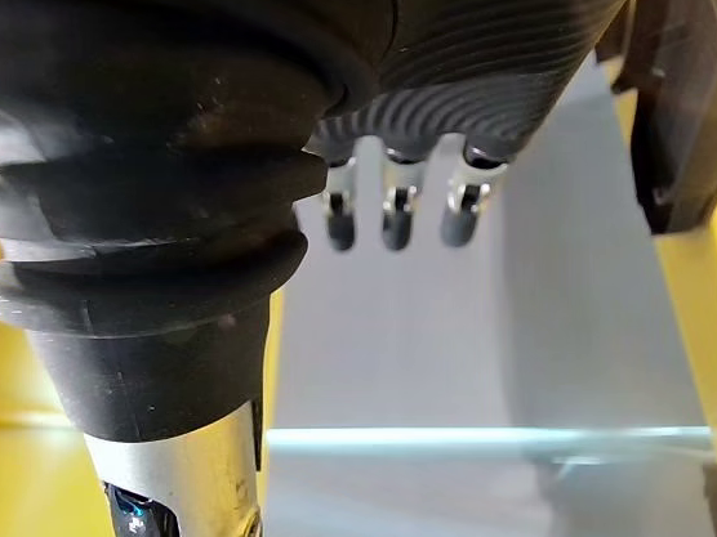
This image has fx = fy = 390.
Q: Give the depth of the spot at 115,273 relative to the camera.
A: 5.3 cm
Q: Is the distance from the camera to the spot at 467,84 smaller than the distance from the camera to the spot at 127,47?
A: no
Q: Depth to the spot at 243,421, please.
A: 7.4 cm
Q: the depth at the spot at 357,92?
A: 6.8 cm
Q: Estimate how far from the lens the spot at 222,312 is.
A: 5.9 cm
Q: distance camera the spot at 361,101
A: 7.1 cm
